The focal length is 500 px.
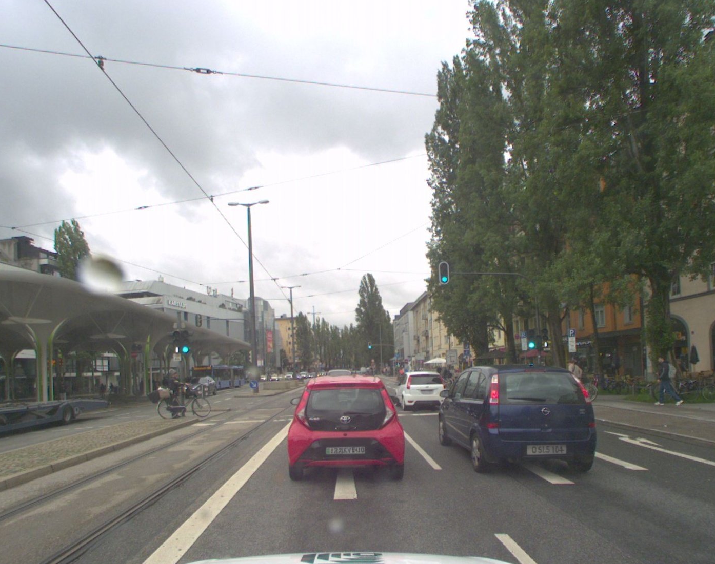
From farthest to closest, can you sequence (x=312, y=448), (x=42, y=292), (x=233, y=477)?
(x=42, y=292), (x=233, y=477), (x=312, y=448)

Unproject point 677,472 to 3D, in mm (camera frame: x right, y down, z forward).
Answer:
(4603, 2733, 7063)

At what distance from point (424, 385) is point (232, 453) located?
10.1m

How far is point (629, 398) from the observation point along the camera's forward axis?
20.3m

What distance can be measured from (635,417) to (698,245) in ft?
28.8

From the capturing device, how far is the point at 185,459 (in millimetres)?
8087

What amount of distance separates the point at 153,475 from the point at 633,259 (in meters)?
17.9

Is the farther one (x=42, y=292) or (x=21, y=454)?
(x=42, y=292)

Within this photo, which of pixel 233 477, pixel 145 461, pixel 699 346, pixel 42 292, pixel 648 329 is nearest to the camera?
pixel 233 477

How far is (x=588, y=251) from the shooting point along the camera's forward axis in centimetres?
2136

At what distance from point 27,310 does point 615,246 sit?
26.4 metres

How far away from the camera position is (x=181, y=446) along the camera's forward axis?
32.2 ft

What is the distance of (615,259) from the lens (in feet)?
63.1

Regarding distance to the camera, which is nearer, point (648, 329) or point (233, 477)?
point (233, 477)

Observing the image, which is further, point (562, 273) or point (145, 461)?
point (562, 273)

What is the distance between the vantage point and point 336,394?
743 centimetres

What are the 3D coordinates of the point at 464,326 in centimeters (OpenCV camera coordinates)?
(976, 433, 4681)

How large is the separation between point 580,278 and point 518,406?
551 inches

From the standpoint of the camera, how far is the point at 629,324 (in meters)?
36.5

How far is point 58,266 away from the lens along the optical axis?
77.4 meters

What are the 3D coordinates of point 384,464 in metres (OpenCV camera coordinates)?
(0.34, 2.36, 6.23)

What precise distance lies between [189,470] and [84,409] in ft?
44.1

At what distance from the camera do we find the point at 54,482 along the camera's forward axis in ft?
21.8
